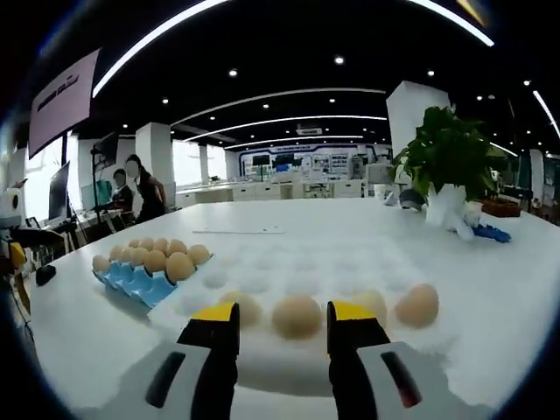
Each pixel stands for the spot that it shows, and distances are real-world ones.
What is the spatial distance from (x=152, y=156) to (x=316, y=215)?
453.6cm

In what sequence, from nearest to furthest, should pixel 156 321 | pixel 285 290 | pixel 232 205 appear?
pixel 156 321
pixel 285 290
pixel 232 205

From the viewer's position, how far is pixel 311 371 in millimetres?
92

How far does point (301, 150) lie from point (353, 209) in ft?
18.60

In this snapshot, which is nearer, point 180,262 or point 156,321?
point 156,321

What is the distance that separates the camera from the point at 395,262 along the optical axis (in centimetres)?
21.4

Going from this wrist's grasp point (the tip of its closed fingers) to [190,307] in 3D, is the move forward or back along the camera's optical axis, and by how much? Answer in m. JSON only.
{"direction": "forward", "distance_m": 0.026}

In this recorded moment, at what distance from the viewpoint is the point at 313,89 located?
3245mm

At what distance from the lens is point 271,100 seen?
3.96 metres

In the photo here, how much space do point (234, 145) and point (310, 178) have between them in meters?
3.90

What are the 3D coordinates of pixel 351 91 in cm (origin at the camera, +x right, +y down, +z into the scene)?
(157.4, -290.5, 332.4)

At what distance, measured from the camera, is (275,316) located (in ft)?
0.45

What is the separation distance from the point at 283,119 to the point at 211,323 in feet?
18.73

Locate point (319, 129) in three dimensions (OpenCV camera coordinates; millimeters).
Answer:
(1213, -2884, 5537)

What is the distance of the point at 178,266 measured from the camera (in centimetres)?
21.4

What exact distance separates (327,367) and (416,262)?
263 millimetres

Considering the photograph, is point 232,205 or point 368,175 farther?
point 368,175

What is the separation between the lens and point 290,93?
3.38m

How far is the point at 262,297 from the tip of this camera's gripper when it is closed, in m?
0.06

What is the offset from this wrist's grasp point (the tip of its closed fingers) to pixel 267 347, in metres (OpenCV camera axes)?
(-0.023, 0.041, -0.017)

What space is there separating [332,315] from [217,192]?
3654 mm

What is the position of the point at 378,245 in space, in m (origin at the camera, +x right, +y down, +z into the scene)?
(0.158, 0.047, 0.275)

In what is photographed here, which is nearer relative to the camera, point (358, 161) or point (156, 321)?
point (156, 321)

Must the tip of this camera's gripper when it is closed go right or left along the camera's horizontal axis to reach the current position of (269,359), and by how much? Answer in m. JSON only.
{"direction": "left", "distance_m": 0.021}

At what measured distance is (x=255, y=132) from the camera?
227.60 inches

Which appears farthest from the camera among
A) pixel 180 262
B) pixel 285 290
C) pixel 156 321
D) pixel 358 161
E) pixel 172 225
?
pixel 358 161

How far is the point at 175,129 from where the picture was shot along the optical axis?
15.283 feet
